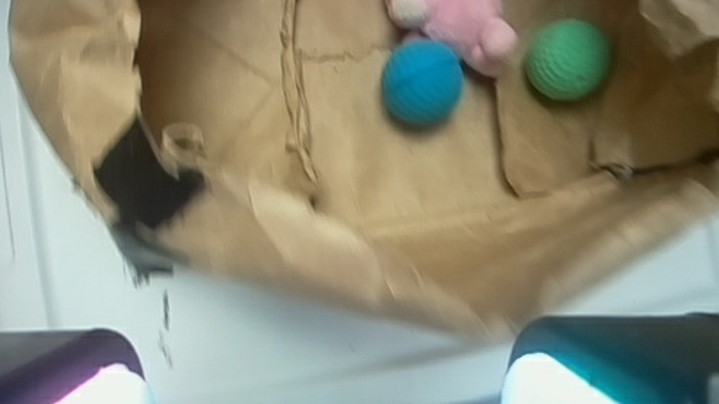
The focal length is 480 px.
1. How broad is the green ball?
Approx. 3.9 cm
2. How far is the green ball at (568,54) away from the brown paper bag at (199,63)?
Approx. 18.4 cm
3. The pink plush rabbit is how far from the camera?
Approx. 23.0 cm
